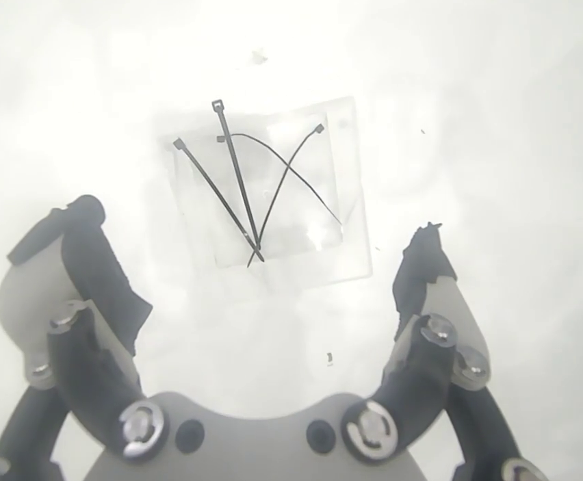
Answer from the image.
The depth of the spot at pixel (435,5) is 170 mm.
The spot at pixel (267,53) sits 165 mm from the camera.
Of the spot at pixel (359,22) and the spot at pixel (553,422), the one in front from the camera's view is the spot at pixel (359,22).
The z-distance from the camera to the spot at pixel (223,462) is 57 mm.
From the viewpoint of this photo, the spot at pixel (270,129) is 179 mm away.
Measured point to point, the spot at pixel (447,228) and the spot at pixel (270,129) are 135 mm apart.
